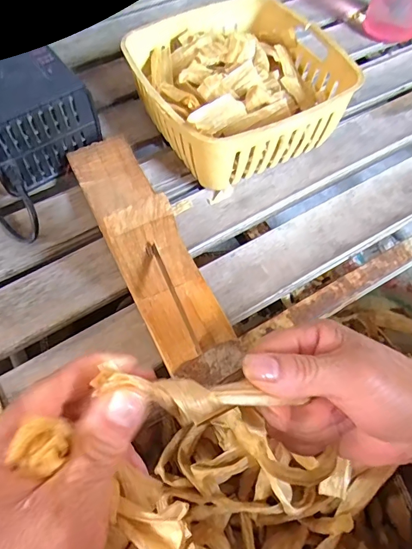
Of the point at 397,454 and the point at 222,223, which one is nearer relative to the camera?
the point at 397,454

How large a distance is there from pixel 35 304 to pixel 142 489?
221mm

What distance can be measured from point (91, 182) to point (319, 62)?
0.838 ft

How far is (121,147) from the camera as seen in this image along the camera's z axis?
41.0 centimetres

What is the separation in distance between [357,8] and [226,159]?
374 mm

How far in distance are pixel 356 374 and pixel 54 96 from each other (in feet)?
1.063

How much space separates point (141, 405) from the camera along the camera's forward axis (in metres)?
0.176

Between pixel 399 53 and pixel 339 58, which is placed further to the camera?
pixel 399 53

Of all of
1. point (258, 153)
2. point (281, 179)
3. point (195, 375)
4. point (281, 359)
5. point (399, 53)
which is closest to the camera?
point (281, 359)

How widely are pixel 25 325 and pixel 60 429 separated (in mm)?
208

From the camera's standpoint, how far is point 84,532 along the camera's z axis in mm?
159

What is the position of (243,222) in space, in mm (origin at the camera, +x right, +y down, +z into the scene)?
(36, -50, 406)

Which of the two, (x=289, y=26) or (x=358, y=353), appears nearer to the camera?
(x=358, y=353)

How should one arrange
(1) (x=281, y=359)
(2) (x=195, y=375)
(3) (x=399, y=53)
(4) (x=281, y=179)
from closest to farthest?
1. (1) (x=281, y=359)
2. (2) (x=195, y=375)
3. (4) (x=281, y=179)
4. (3) (x=399, y=53)

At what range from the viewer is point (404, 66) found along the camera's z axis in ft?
1.723

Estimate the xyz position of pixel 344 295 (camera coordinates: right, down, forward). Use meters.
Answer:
(0.124, 0.019, 0.382)

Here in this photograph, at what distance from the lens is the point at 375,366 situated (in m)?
0.212

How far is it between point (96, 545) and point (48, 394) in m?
0.062

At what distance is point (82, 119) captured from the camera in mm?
392

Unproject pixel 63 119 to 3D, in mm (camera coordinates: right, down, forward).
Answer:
(-128, -139, 379)

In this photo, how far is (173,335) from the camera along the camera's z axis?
1.090ft

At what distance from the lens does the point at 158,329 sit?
1.093 ft

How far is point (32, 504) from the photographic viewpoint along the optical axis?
15.9 centimetres
